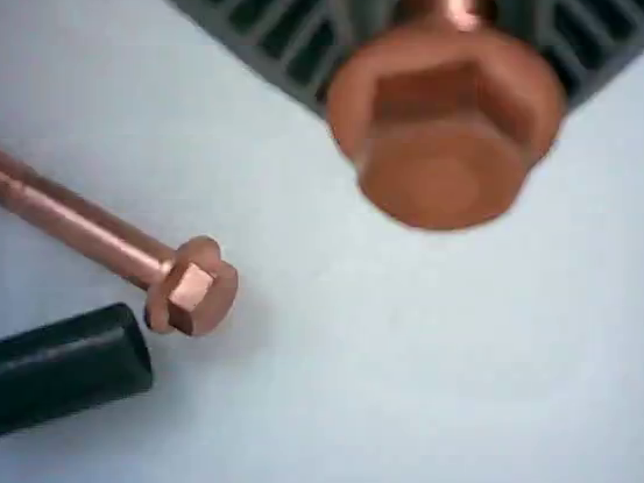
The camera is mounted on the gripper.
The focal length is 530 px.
Question: I'd like to know which is nearer the camera: the point at 608,450 or the point at 267,268. Tell me briefly.
Answer: the point at 267,268

Question: Give me the range from the camera to the point at 192,427. Tell me briefly.
Answer: Maybe 24.6 centimeters.

Question: Assess if the point at 440,464 is at a larger distance from the camera than the point at 177,227. Return a boolean.
Answer: True

Question: What is the distance between the camera and the point at 443,439? Tell me briefly.
Answer: The depth is 25.6 centimeters.

Question: please estimate depth for the point at 344,296
Tell me briefly.
Answer: Roughly 23.1 centimeters from the viewpoint.

Question: Estimate how far the point at 192,427 lies from the point at 267,268 in the physical scene. Tell me briefly.
Answer: Roughly 8.7 centimeters.

